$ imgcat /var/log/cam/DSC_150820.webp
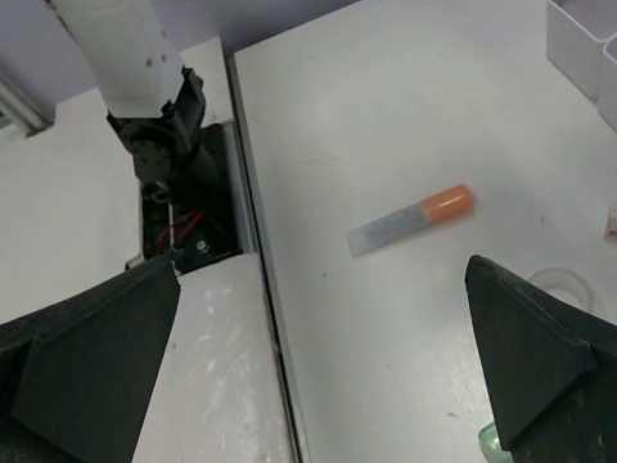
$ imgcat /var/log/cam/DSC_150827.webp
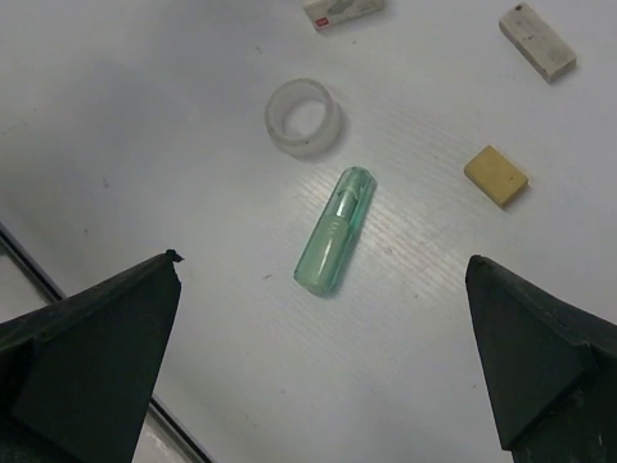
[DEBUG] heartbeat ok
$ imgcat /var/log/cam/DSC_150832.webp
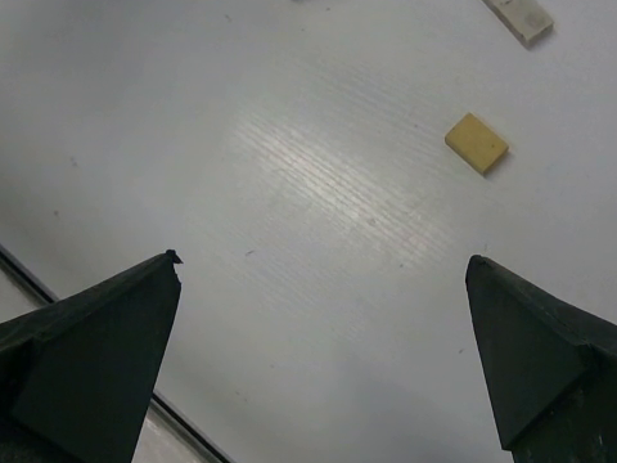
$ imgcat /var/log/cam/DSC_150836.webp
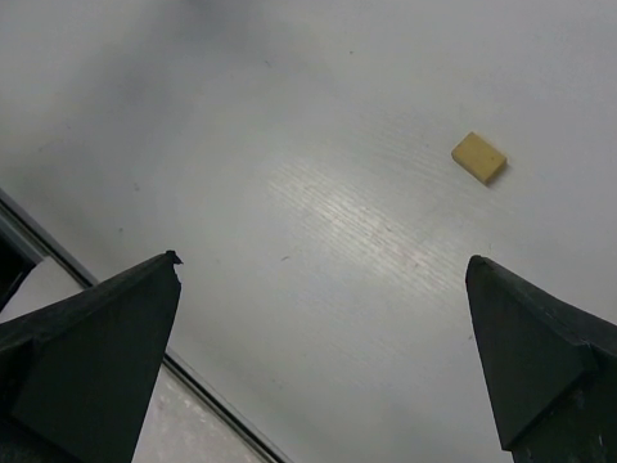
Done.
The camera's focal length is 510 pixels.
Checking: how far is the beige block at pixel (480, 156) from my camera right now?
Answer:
about 33.8cm
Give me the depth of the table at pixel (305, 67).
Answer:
about 42.4cm
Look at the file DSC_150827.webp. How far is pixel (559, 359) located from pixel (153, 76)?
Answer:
about 40.1cm
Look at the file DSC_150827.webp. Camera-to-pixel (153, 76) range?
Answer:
about 41.5cm
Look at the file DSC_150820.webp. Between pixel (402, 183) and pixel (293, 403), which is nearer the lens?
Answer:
pixel (293, 403)
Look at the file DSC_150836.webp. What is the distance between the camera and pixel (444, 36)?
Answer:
about 38.3cm
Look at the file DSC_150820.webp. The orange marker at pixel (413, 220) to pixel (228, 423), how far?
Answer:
about 22.9cm
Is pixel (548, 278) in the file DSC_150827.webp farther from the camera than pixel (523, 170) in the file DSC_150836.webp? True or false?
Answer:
false
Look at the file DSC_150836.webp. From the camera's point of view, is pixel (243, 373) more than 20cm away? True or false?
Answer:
true
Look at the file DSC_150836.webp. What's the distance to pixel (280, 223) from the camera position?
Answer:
about 39.5cm
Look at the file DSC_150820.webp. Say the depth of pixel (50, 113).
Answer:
about 76.9cm
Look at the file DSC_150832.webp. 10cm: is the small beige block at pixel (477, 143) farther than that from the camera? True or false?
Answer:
true
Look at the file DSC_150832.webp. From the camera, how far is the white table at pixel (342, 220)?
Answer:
about 32.1cm
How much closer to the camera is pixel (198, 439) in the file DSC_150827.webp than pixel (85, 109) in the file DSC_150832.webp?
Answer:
6.4cm
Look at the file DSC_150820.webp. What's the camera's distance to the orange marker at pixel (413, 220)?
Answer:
about 45.2cm
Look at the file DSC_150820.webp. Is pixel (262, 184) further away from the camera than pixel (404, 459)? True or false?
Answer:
true
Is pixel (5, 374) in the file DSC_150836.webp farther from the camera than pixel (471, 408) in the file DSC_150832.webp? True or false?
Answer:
false
